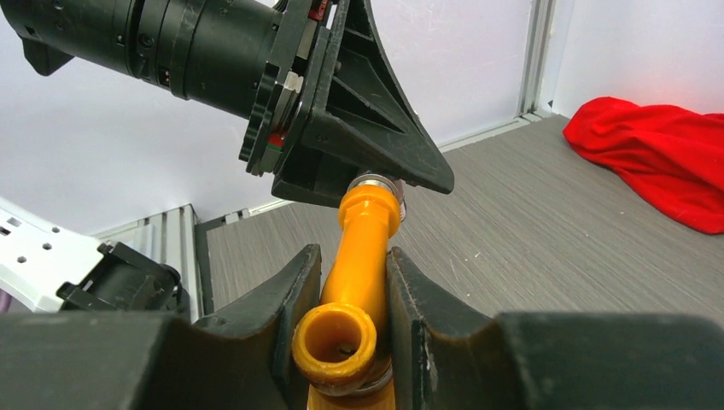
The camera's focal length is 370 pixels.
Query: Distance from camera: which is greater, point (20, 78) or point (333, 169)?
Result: Point (20, 78)
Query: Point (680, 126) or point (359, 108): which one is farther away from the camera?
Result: Point (680, 126)
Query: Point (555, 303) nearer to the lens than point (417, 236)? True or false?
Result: True
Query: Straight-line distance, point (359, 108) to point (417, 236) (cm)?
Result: 36.1 centimeters
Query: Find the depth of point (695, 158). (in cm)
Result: 46.0 centimeters
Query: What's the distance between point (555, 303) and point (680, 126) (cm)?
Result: 31.7 centimeters
